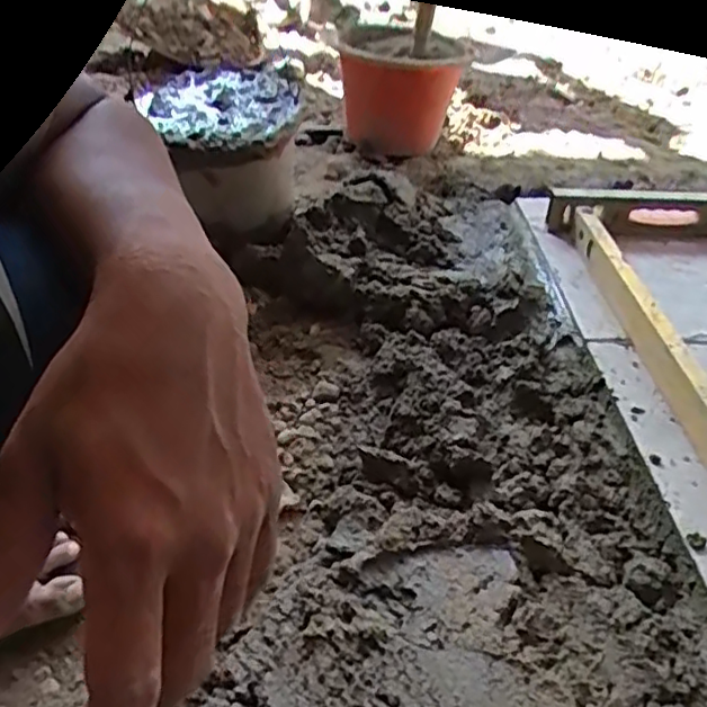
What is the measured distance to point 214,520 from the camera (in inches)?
9.09

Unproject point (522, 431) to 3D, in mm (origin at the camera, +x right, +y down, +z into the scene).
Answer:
(184, 85, 756)

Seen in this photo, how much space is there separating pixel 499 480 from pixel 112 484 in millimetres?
535

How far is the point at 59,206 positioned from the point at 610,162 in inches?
58.81

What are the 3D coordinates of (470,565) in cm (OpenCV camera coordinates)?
(9.8, 17.8, 58.3)

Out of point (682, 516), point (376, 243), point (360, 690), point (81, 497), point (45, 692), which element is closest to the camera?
point (81, 497)

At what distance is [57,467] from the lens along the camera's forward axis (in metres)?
0.223

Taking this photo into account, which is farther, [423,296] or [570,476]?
[423,296]

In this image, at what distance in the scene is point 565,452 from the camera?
0.721 meters

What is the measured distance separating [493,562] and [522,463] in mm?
152

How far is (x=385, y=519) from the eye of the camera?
0.646 m

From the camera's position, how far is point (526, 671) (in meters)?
0.503

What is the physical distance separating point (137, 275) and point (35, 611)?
0.449 m

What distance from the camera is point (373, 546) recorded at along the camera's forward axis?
60.0cm

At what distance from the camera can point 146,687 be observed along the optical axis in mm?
215

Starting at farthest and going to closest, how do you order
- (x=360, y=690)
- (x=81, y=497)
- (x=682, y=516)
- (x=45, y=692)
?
(x=682, y=516), (x=45, y=692), (x=360, y=690), (x=81, y=497)

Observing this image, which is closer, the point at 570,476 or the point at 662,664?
the point at 662,664

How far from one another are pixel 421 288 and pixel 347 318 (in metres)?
0.108

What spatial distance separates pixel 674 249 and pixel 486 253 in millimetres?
311

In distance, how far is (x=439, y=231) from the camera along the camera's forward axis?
1031 millimetres

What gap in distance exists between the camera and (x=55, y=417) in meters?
0.225

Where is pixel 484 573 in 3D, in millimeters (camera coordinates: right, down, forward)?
(108, 182, 574)

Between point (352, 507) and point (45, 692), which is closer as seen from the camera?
point (45, 692)
